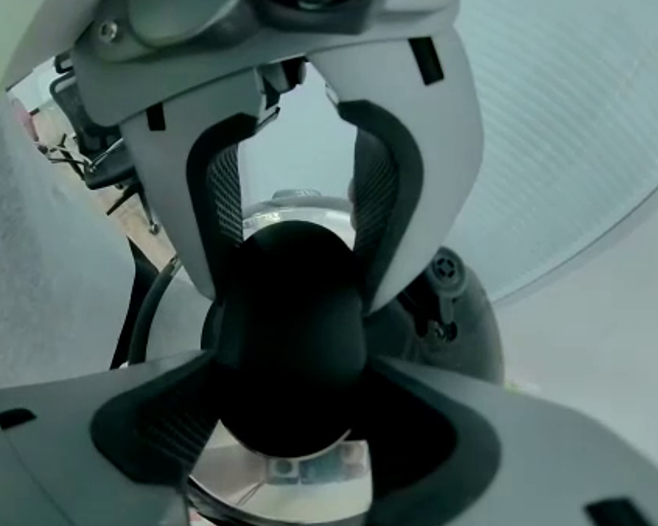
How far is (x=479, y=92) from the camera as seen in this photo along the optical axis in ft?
1.098

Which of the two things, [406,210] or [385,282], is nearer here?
[406,210]

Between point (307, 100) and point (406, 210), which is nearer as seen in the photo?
point (406, 210)

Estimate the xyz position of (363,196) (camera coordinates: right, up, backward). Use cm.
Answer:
(1.8, 3.3, -11.8)

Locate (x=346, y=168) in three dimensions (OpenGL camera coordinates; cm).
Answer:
(5.2, 25.8, -62.4)

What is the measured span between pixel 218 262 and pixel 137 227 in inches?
60.80

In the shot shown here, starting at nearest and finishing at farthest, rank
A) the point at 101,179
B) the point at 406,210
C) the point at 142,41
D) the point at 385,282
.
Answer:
the point at 142,41 < the point at 406,210 < the point at 385,282 < the point at 101,179

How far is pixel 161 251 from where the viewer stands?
115.0cm

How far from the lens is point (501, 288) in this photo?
58.5cm

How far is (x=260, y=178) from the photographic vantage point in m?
0.880

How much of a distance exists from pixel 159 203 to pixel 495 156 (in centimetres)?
54.1

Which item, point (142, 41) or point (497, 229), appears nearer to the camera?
point (142, 41)

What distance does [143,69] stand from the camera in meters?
0.047

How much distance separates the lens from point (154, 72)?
49mm

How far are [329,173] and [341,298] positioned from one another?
64.1 centimetres

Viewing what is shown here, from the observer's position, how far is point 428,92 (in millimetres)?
63

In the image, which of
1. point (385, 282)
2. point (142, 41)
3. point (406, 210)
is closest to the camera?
point (142, 41)

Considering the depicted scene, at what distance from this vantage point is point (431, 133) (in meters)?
0.072

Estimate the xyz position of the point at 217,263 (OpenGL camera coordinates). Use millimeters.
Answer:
(-54, -1, -106)

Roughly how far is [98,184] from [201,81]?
1.309 m

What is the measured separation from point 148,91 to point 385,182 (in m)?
0.100

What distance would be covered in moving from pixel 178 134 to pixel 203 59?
0.029 meters

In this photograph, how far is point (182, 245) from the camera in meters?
0.098
